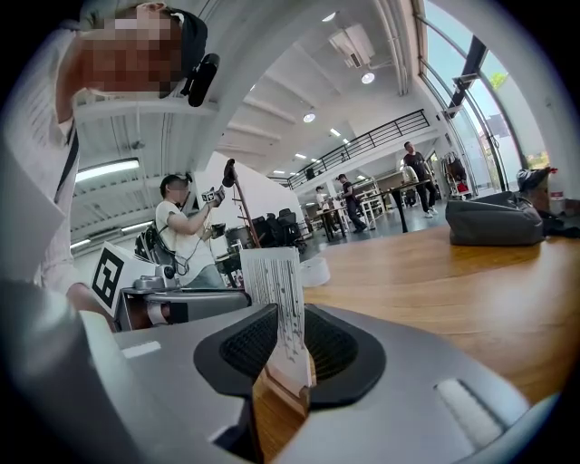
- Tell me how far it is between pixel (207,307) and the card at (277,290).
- about 7.4 cm
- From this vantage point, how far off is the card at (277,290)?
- about 10.4 cm
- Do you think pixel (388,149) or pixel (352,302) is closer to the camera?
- pixel (352,302)
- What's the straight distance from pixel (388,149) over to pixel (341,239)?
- about 434.4 cm
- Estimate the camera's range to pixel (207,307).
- about 10.9 cm
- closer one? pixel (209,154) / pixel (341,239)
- pixel (209,154)
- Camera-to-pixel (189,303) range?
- about 10.3 cm
